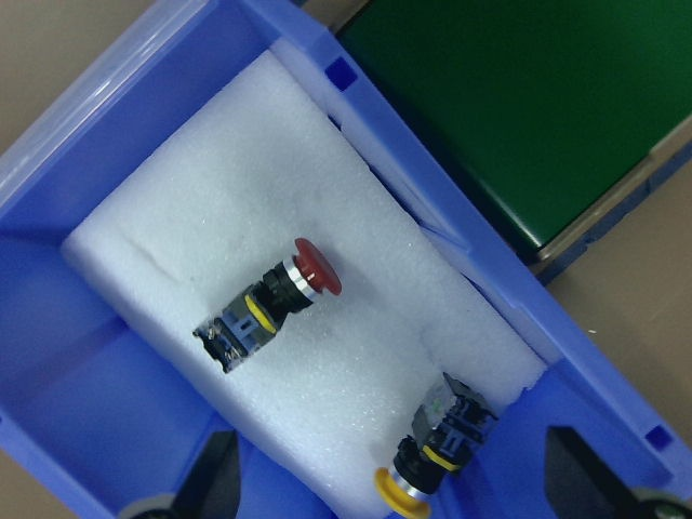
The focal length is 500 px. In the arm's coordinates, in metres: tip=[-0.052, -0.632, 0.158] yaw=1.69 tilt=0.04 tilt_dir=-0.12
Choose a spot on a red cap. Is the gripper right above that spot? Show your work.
Red cap: pixel (314, 265)
Going straight down, the gripper lands at: (372, 329)
Offset right in the image ≈ -0.031 m
Offset up in the image ≈ 0.040 m
Image right, in the arm's axes = (cos(yaw), sin(yaw)) = (cos(1.69), sin(1.69)) = (-0.119, 0.993)
Image up, in the arm's axes = (-sin(yaw), cos(yaw)) = (-0.993, -0.119)
Move = offset right × image right + offset up × image up = -0.031 × (-0.119, 0.993) + 0.040 × (-0.993, -0.119) = (-0.036, -0.036) m
Goal = tip + move = (-0.052, -0.632) + (-0.036, -0.036) = (-0.088, -0.668) m
Distance to move = √((-0.036)² + (-0.036)²) = 0.051 m
Lined up (within 0.02 m)? 0.051 ≥ 0.02, so no
